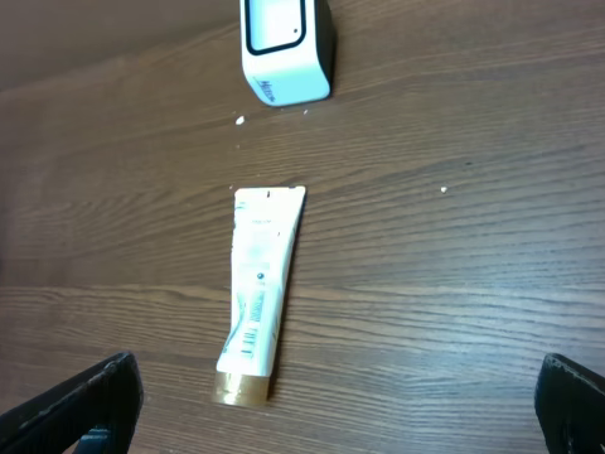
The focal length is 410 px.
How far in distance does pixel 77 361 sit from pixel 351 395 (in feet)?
1.132

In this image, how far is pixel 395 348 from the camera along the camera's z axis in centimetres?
34.1

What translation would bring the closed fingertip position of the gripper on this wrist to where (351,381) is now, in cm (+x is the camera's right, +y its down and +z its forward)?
(3.4, 9.8, 25.4)

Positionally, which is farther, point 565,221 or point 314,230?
point 314,230

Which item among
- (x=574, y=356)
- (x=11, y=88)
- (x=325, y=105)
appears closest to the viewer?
(x=574, y=356)

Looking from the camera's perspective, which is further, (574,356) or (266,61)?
(266,61)

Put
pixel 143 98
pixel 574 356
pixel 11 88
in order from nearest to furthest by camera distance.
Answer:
pixel 574 356 → pixel 143 98 → pixel 11 88

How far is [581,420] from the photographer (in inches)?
2.91

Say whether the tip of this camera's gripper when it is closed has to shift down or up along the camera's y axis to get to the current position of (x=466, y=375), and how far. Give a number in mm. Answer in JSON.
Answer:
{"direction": "down", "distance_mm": 81}

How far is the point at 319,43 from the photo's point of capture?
0.422 metres

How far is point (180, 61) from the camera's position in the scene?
605 mm

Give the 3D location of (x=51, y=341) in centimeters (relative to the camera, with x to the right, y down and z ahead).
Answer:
(-31.3, 14.3, 53.7)

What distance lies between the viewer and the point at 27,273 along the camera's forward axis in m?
0.604

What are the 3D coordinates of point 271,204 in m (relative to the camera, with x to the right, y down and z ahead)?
(-0.031, -0.023, 0.430)

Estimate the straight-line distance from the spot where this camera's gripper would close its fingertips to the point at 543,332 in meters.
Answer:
0.268

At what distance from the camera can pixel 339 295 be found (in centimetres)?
37.8

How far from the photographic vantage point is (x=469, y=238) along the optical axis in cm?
34.0

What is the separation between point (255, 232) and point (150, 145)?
0.252 meters

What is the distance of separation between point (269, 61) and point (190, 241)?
21.8 cm

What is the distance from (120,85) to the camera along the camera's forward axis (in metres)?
0.655

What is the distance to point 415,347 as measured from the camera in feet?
1.093

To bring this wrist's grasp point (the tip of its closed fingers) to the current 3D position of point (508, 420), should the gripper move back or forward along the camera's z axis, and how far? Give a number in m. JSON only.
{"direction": "forward", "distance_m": 0.192}

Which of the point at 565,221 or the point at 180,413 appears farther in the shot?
the point at 180,413

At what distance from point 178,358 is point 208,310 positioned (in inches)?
2.30

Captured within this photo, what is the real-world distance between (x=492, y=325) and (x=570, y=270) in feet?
0.241

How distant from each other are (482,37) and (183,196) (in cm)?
37.8

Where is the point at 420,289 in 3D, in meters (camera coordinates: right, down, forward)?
(0.102, 0.054, 0.346)
